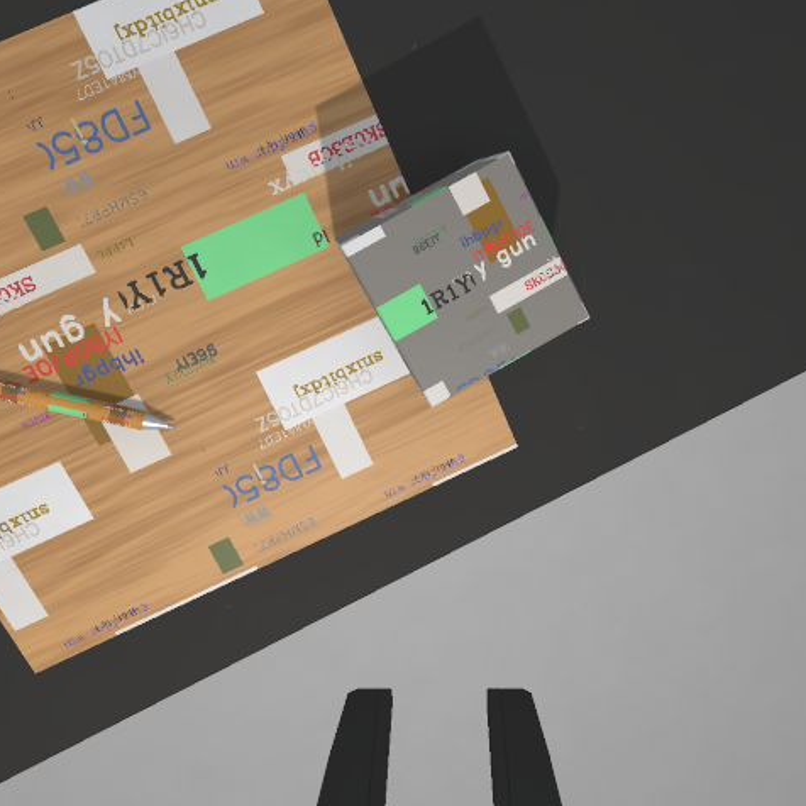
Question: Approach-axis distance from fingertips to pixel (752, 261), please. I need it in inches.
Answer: 15.6 in

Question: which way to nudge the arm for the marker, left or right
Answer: left

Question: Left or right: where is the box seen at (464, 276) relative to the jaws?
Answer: right

